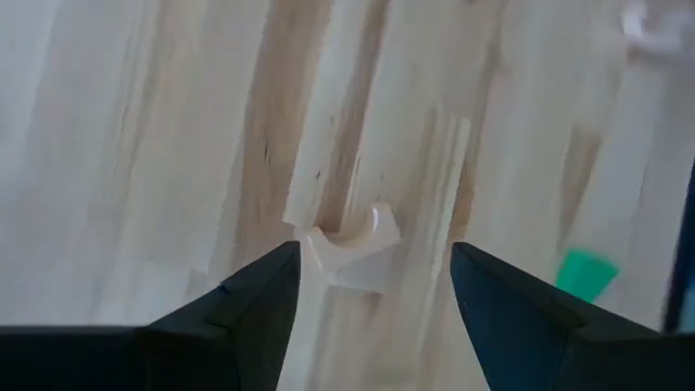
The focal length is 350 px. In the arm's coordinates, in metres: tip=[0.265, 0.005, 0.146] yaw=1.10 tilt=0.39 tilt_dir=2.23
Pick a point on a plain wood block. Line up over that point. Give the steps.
Plain wood block: pixel (346, 243)
Going straight down, the gripper lands at: (327, 225)
Gap right in the picture ≈ 0.015 m
Gap up in the picture ≈ -0.015 m
Picture right, in the arm's axes = (cos(yaw), sin(yaw)) = (cos(1.10), sin(1.10)) = (0.454, 0.891)
Picture up, in the arm's axes = (-sin(yaw), cos(yaw)) = (-0.891, 0.454)
Move = gap right × picture right + gap up × picture up = 0.015 × (0.454, 0.891) + (-0.015) × (-0.891, 0.454) = (0.020, 0.007) m
Target = tip + move = (0.265, 0.005) + (0.020, 0.007) = (0.285, 0.012) m
Length of the move = √(0.020² + 0.007²) = 0.021 m
Lined up already (within 0.02 m)? 0.021 ≥ 0.02, so no
